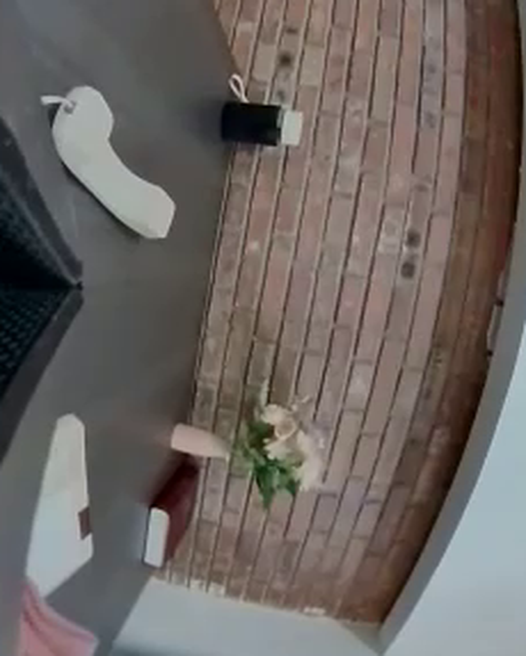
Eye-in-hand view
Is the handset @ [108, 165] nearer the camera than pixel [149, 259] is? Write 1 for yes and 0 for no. 1
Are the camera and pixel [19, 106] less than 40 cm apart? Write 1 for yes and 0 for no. 1
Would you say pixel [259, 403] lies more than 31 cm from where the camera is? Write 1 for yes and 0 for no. 1
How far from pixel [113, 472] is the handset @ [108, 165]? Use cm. 41.3
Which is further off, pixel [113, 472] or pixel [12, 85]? pixel [113, 472]
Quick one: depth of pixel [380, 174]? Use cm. 70.5
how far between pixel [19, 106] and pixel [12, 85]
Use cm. 1.5
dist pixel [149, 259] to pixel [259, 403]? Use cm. 36.2
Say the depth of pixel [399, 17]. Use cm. 62.1
